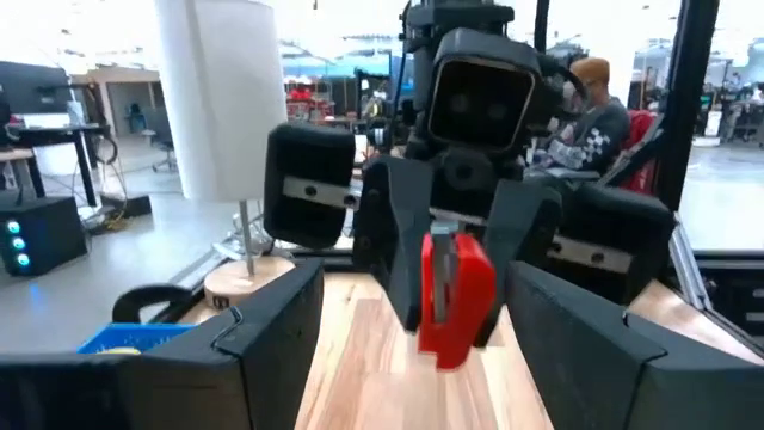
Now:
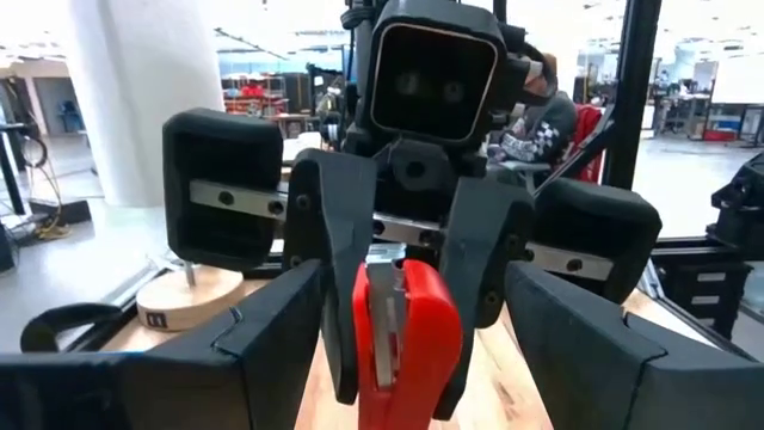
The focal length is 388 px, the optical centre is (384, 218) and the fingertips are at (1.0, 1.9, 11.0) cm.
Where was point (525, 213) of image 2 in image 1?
[554, 209]
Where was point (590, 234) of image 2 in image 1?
[610, 231]
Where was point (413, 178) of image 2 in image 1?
[462, 180]
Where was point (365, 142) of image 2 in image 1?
[424, 150]
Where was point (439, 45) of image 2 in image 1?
[486, 75]
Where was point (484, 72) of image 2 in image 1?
[522, 95]
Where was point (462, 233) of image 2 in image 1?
[500, 225]
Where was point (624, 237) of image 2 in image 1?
[641, 235]
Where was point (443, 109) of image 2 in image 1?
[488, 124]
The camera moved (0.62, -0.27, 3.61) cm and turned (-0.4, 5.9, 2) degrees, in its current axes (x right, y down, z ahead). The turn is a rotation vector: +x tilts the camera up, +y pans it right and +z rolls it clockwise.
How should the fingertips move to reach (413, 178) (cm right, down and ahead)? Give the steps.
Match in image 1: (462, 180)
Lens distortion: small
Corrected for the turn = (462, 180) rotated by (0.4, -5.9, -2) degrees = (420, 176)
Shift in x = 420 − 413 = 7 px, too small to triangulate
Depth by eye ≈ 15.9 cm
Right of the camera = (x − centre x) × depth / focal length = (413 − 384) × 15.9 / 388 = 1.2 cm
Down from the camera = (y − centre y) × depth / focal length = (178 − 218) × 15.9 / 388 = -1.6 cm
Offset = (right, down, depth) − fingertips = (1.2, -1.6, 15.9) − (1.0, 1.9, 11.0) = (0.2, -3.5, 4.9) cm
Is that point where the fingertips would close? no
